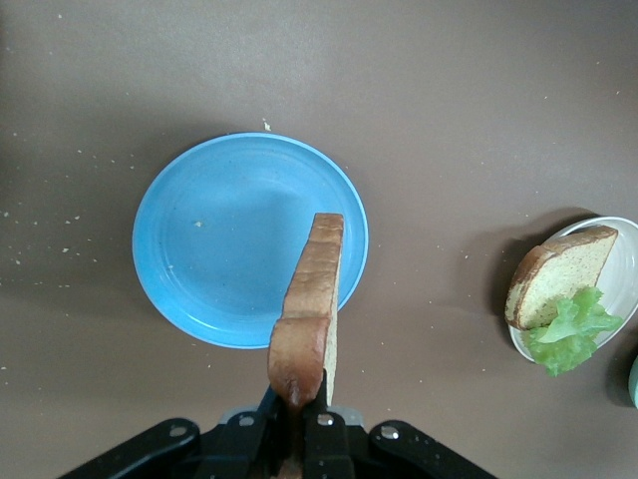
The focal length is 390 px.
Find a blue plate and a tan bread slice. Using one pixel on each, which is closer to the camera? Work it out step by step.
Blue plate: at (224, 217), depth ≈ 33.1 cm
Tan bread slice: at (565, 264), depth ≈ 40.2 cm
Comparison: 33.1 < 40.2
Closer to the camera: blue plate
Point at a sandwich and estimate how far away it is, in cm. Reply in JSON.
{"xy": [552, 303], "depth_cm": 42.5}
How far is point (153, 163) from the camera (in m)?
0.31
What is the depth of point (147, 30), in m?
0.27
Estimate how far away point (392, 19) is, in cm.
31.1
